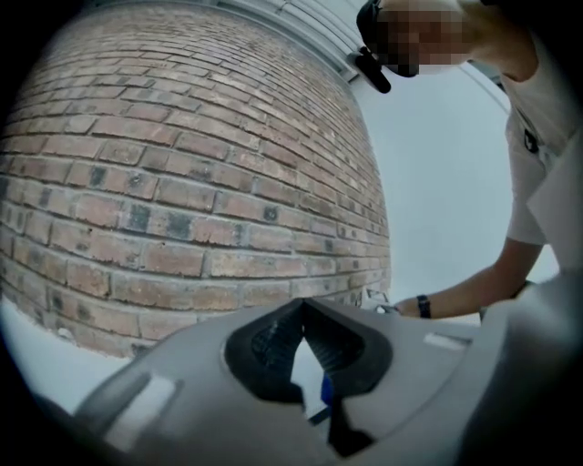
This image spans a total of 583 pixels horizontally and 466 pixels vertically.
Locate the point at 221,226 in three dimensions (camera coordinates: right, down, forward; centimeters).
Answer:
(-14.0, -1.0, 24.0)

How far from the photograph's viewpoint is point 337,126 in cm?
58.7

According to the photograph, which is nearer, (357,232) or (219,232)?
(219,232)

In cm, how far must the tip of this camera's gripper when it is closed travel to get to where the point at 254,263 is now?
18.4

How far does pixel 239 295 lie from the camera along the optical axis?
0.239 m

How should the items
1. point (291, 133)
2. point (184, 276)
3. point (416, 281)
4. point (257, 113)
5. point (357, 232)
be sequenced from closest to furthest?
point (184, 276) < point (257, 113) < point (291, 133) < point (357, 232) < point (416, 281)

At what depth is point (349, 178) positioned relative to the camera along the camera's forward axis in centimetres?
54.6

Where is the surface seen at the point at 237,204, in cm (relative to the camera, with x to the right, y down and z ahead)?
(-11.9, -5.5, 26.3)

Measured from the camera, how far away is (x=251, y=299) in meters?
0.252

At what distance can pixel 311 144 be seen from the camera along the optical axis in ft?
1.426

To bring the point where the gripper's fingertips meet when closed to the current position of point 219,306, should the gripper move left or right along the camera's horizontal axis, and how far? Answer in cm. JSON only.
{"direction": "left", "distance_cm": 14.7}

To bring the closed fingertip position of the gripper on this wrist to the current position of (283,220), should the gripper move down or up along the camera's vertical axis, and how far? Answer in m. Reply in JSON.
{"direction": "up", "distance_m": 0.079}

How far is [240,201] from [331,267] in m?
0.306

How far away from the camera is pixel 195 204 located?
8.47 inches

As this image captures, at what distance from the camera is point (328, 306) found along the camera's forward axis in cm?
9.1

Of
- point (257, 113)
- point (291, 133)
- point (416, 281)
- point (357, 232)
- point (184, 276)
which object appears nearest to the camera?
point (184, 276)

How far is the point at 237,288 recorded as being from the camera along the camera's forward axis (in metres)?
0.239

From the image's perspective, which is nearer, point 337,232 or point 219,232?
point 219,232

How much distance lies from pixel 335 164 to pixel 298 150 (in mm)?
189

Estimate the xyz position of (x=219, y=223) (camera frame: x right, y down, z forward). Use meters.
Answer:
(-0.143, -0.015, 0.238)

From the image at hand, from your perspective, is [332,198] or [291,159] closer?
[291,159]

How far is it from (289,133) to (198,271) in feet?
1.454

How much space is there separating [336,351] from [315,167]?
45.8cm

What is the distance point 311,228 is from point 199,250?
0.883 ft

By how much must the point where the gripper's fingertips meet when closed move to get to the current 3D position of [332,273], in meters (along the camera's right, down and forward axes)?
(0.100, 0.075, 0.287)

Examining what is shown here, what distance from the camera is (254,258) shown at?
270 mm

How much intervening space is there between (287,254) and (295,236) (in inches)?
2.01
